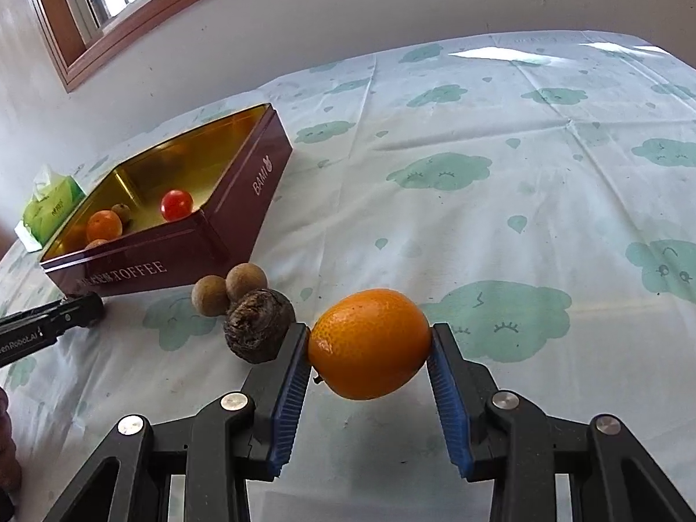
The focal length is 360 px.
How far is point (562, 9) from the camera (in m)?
0.488
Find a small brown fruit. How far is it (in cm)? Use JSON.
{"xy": [211, 299], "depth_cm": 18.2}
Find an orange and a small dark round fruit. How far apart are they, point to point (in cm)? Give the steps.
Orange: at (372, 340), depth: about 10.1 cm
Small dark round fruit: at (259, 322), depth: about 15.4 cm
Offset across the image: about 5.1 cm
Depth offset = 15.4 - 10.1 = 5.3 cm
Distance = sqrt(offset across the image^2 + depth offset^2) = sqrt(5.1^2 + 5.3^2) = 7.4 cm
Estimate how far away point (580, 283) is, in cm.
14.6
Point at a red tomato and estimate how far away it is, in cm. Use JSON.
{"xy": [178, 201], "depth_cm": 27.6}
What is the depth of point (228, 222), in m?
0.210
